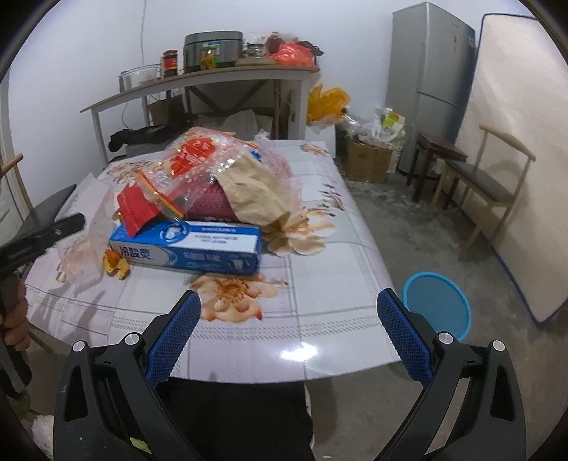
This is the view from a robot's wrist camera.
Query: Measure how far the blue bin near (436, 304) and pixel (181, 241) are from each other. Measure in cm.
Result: Approximately 74.5cm.
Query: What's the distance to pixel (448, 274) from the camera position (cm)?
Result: 85.2cm, roughly.
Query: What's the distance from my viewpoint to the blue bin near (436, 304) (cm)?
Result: It's about 58.2cm away.
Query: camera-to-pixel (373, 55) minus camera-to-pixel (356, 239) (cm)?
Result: 117.8cm farther.
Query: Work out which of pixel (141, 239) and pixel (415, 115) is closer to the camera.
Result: Pixel (141, 239) is nearer the lens.
